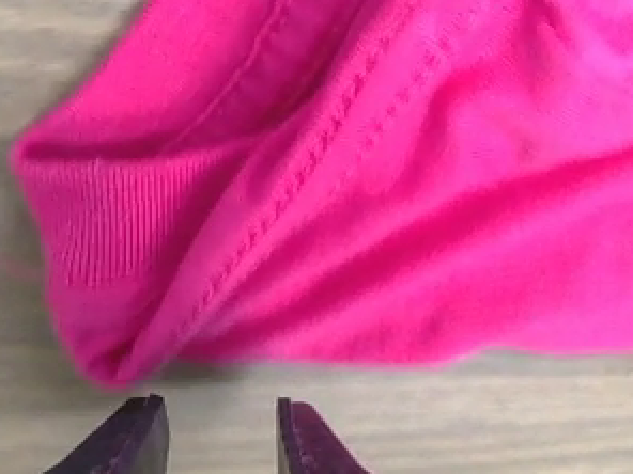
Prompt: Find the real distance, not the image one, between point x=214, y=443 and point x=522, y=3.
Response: 3.8 inches

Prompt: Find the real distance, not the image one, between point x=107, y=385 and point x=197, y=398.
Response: 0.8 inches

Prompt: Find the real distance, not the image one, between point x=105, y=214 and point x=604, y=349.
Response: 4.5 inches

